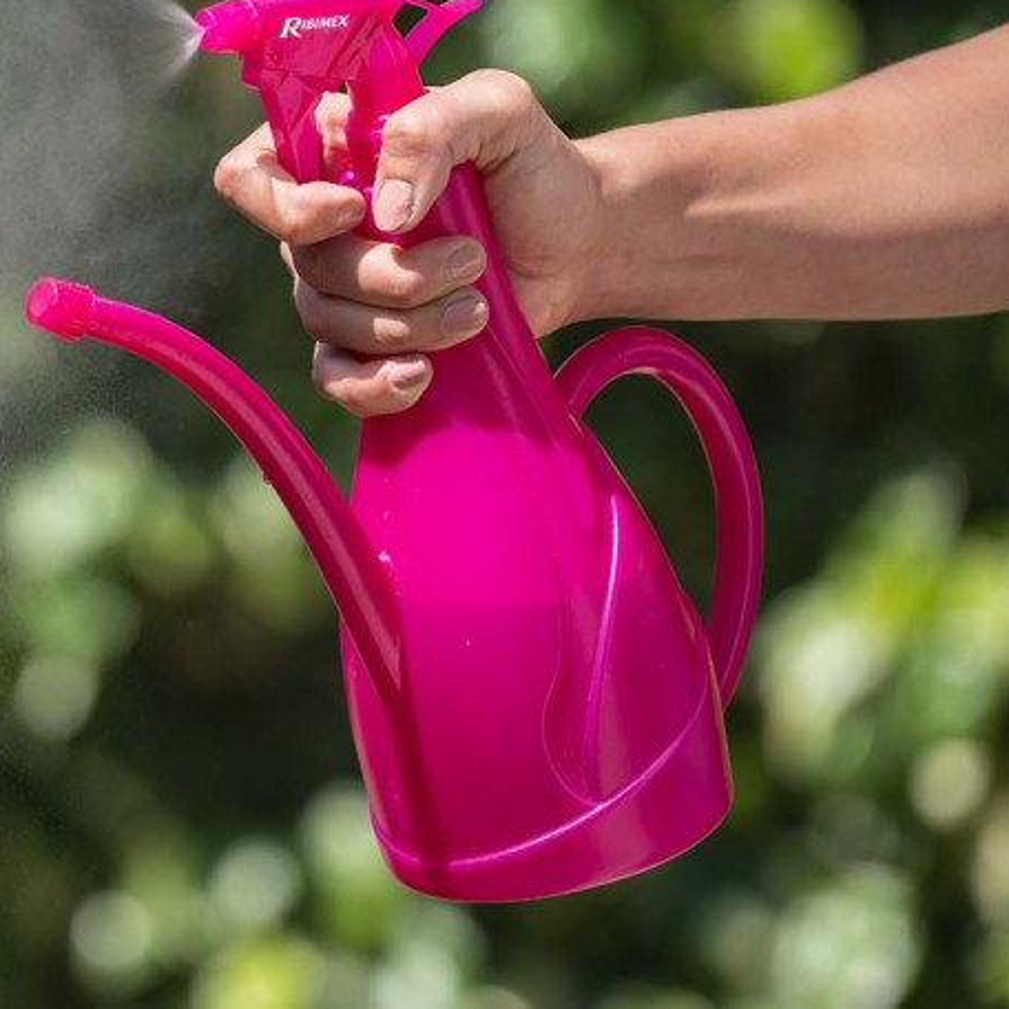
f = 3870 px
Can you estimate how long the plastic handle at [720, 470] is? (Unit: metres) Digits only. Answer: 0.13
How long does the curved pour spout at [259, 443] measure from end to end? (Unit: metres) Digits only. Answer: 0.16
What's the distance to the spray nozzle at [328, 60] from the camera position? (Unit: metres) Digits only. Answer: 1.20
